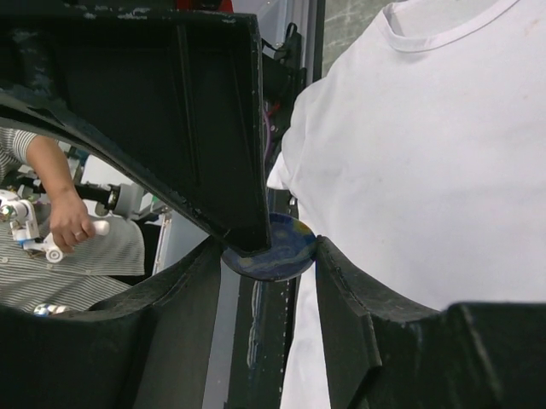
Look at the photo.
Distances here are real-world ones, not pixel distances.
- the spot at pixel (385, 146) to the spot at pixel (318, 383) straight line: 26 centimetres
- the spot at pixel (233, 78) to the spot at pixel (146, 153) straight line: 4 centimetres
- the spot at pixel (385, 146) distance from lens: 36 centimetres
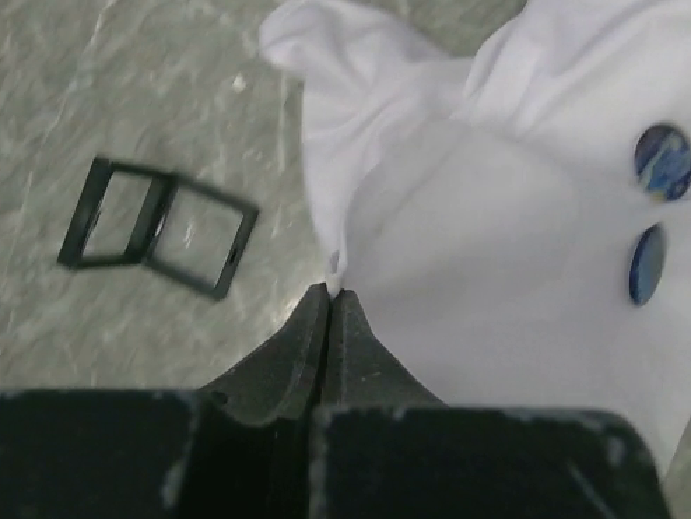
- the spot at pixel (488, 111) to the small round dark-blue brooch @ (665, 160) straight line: 10 centimetres
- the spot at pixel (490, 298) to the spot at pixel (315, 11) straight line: 21 centimetres
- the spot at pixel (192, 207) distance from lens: 38 centimetres
